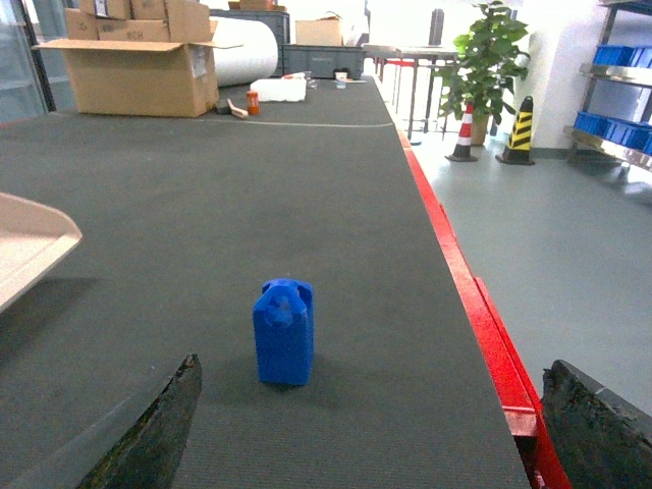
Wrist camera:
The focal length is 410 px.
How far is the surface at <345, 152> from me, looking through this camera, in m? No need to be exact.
1.11
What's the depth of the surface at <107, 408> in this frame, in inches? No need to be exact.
13
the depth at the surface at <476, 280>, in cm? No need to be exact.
53
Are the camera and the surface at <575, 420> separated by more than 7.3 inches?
No.
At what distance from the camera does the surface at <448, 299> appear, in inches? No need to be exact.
20
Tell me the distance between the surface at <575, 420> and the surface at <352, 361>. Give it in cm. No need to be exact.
32
